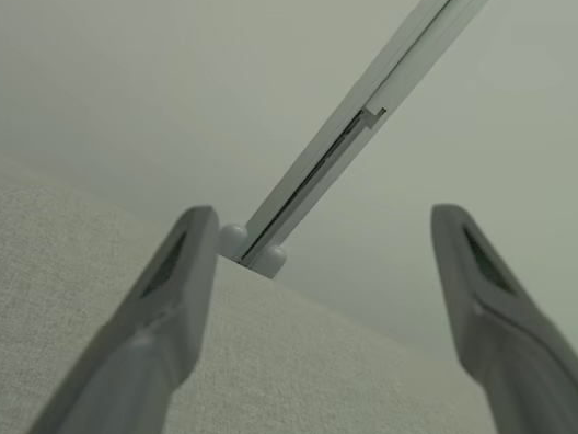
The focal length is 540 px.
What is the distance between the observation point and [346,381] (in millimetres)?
423

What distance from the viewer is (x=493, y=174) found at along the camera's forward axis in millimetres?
799

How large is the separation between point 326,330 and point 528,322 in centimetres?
41.3

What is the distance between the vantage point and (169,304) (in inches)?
3.32

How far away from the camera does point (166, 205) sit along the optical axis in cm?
78.2

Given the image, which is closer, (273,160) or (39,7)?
(39,7)

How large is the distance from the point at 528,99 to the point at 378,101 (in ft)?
0.720

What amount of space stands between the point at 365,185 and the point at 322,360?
0.408m

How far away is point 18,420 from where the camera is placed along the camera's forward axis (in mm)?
246

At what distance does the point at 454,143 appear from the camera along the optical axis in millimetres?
766

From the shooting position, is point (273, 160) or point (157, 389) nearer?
point (157, 389)

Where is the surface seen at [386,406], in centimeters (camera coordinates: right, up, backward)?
(7.8, -14.9, -43.0)

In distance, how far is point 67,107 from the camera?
2.290 ft

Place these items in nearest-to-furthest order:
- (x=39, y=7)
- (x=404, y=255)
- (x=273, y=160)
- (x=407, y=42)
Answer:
(x=39, y=7) < (x=407, y=42) < (x=273, y=160) < (x=404, y=255)

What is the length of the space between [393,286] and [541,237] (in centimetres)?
26.0

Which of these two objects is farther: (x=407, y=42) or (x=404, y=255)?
(x=404, y=255)

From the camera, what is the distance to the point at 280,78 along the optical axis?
70.1cm

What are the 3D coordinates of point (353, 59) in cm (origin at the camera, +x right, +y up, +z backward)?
(8.4, 20.7, -69.5)

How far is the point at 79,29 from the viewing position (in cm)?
64.8

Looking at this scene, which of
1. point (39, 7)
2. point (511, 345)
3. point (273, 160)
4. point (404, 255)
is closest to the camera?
point (511, 345)

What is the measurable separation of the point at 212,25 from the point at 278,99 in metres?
0.125

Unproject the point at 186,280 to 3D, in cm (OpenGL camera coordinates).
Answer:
(-1.6, -1.0, -8.9)

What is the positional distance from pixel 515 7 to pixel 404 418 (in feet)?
1.762
